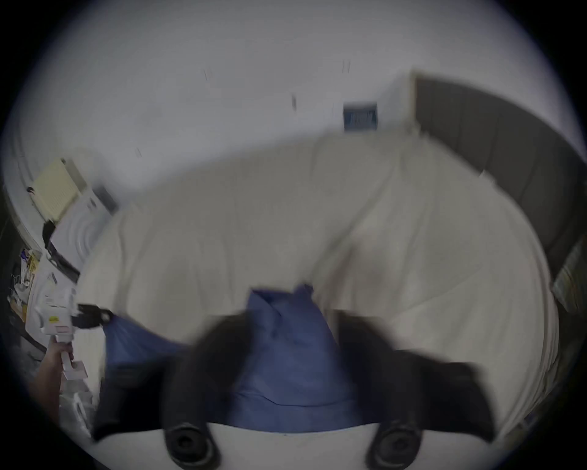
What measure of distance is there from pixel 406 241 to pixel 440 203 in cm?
14.6

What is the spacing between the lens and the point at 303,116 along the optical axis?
0.700 metres

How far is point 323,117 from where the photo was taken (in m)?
0.700

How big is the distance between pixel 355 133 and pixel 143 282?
84.0 centimetres

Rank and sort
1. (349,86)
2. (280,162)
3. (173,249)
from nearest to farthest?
1. (173,249)
2. (280,162)
3. (349,86)

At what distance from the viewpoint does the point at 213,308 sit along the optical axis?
0.831 feet

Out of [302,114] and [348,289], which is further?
[302,114]

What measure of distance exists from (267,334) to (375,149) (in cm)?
55.0

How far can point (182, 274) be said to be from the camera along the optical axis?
0.309 meters

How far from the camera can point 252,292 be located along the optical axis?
25.7 centimetres

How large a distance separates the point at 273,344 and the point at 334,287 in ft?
0.372

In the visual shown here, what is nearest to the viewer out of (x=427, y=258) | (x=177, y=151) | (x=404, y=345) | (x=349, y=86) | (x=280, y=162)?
(x=404, y=345)

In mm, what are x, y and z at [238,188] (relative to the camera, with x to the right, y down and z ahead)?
(-155, -131, 461)

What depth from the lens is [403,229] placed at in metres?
0.262

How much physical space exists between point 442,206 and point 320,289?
30.3cm

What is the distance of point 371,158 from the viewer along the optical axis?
1.395 ft

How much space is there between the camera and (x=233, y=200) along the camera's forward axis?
1.402 feet

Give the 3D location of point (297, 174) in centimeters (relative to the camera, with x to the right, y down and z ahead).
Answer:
(1.0, -15.9, 43.9)

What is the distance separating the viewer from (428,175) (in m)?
0.331

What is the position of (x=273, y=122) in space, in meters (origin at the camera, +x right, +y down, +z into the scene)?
(-0.097, -0.539, 0.719)

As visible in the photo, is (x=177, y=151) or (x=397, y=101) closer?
(x=397, y=101)

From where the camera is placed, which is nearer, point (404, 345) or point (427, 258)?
point (404, 345)

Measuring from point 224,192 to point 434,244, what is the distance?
516 mm
